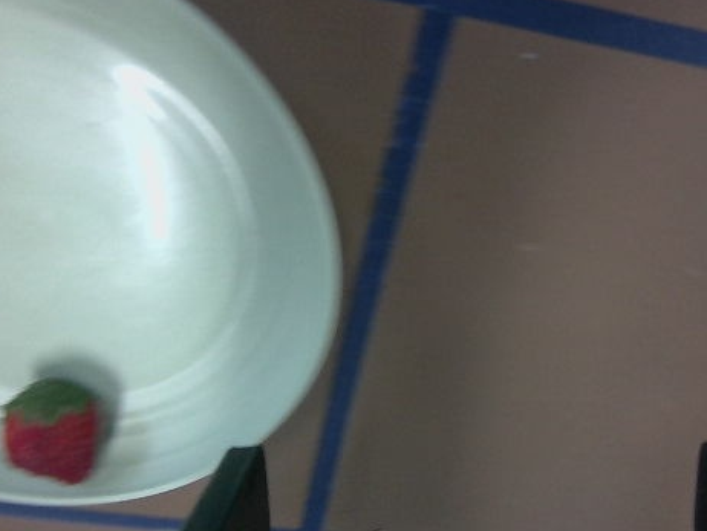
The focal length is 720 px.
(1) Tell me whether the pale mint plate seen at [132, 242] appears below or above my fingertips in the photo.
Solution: above
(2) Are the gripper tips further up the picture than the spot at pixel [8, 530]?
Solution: yes
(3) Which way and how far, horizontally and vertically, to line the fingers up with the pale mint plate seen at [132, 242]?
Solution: left 0.099 m and up 0.040 m
